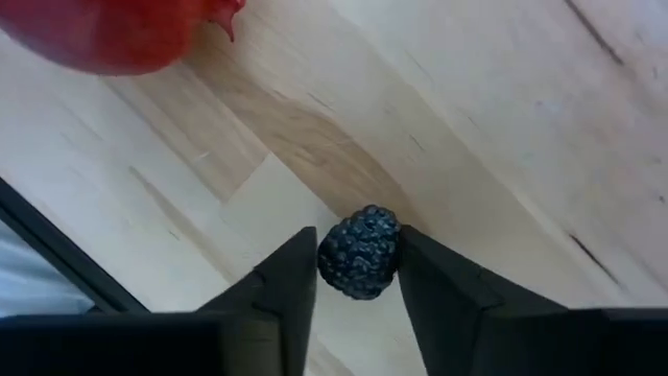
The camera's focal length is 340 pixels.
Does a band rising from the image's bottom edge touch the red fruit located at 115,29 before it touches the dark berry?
No

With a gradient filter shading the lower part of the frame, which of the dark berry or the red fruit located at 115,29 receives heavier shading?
The dark berry

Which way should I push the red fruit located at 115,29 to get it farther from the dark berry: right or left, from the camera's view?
Left

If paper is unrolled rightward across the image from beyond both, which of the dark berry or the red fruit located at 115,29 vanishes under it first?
The red fruit

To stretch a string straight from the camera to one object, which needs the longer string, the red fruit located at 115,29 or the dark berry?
The dark berry

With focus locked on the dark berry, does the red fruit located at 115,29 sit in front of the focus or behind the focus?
In front of the focus

